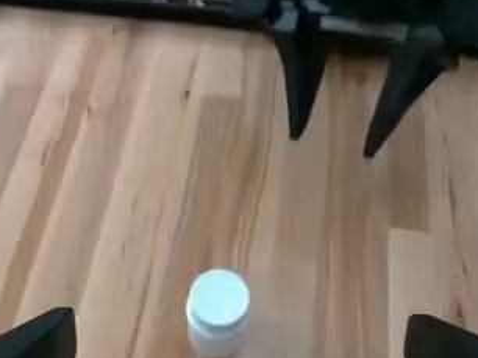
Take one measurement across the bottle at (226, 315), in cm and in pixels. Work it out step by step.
Physical span ≈ 3.7 cm
Edge pixels: (186, 315), (249, 315)
Span in the image = 249 - 186 = 63 px
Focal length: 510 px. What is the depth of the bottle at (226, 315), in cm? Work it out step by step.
Distance from the camera = focal length · physical span / span in the image = 510 · 3.7 / 63 = 30.0 cm
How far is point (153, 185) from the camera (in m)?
0.42
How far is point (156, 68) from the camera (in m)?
0.48
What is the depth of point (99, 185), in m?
0.42
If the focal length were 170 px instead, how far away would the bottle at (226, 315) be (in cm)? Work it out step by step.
Distance from the camera = focal length · physical span / span in the image = 170 · 3.7 / 63 = 10.0 cm
